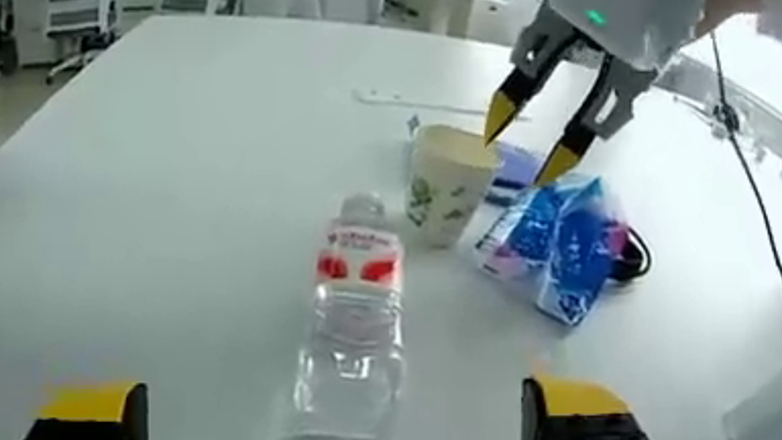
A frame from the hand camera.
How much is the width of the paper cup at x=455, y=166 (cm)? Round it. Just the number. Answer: 6
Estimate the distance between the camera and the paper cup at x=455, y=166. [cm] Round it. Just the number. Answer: 30
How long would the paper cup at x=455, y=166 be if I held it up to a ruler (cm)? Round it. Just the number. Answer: 10
